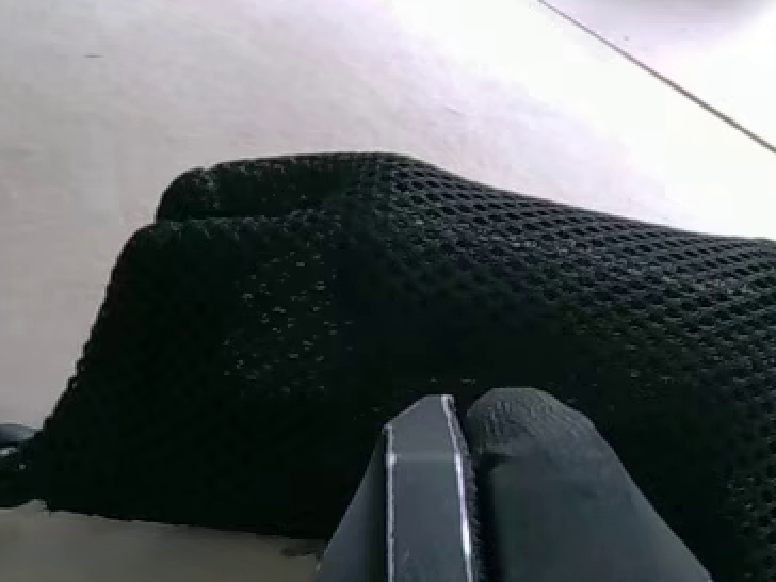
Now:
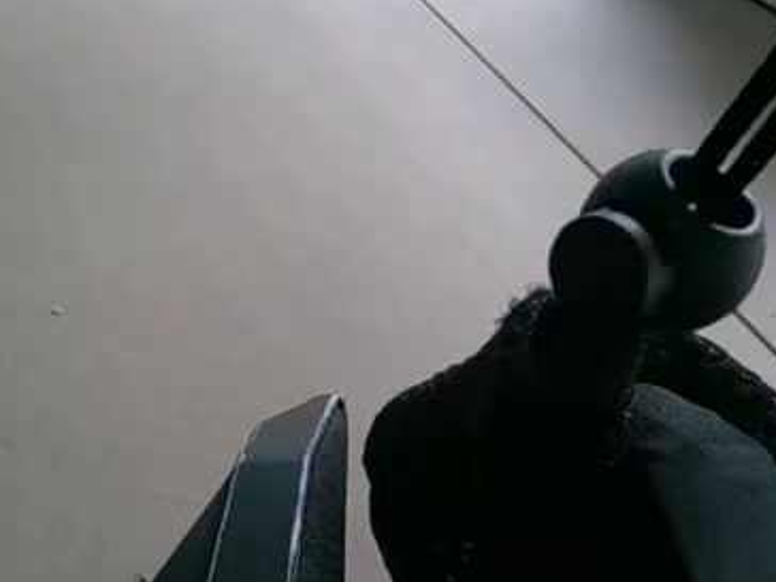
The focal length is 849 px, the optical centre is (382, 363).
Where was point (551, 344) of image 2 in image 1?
on the gripper
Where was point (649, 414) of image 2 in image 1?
on the gripper
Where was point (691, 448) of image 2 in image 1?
on the gripper
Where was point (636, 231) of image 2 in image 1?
on the gripper
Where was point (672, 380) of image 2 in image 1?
on the gripper
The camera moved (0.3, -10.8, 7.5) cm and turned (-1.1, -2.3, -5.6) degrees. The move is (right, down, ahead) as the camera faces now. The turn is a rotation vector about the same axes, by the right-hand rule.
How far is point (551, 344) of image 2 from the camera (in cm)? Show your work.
Match in image 1: it moves with the camera, so can't triangulate
Depth by eye: about 7.6 cm
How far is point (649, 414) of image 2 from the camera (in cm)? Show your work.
Match in image 1: it moves with the camera, so can't triangulate
Depth by eye: about 8.1 cm
